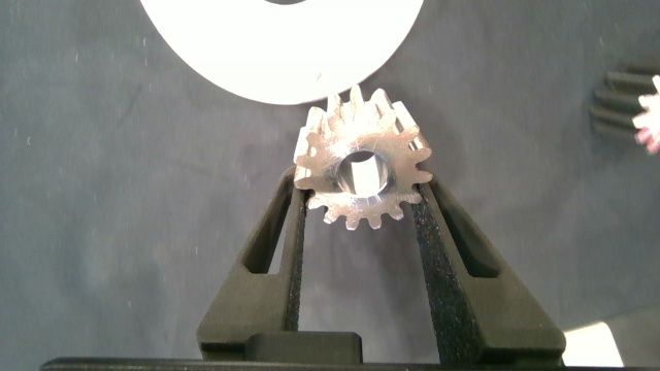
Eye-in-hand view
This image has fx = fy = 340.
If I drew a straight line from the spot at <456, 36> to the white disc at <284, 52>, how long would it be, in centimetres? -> Around 9.1 cm.
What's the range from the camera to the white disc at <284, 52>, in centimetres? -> Its depth is about 16.6 cm.
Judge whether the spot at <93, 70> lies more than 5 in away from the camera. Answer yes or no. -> Yes.
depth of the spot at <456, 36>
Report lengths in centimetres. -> I'd estimate 17.5 cm.
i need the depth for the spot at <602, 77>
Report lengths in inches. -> Close to 7.4 in.
